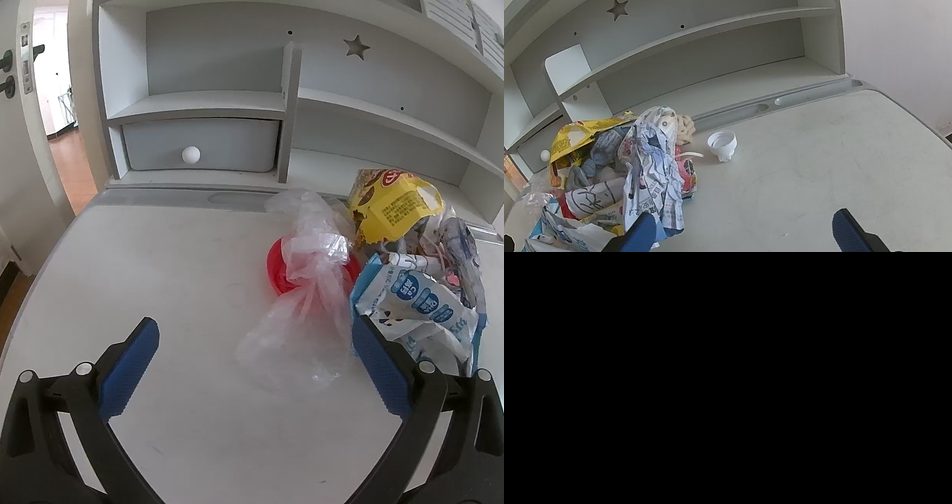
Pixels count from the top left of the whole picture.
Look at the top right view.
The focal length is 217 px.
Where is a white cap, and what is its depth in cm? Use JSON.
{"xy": [723, 141], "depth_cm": 24.4}
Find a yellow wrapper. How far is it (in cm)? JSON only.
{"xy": [578, 137], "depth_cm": 17.5}
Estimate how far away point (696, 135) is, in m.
0.288
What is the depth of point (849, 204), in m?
0.162
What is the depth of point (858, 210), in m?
0.155
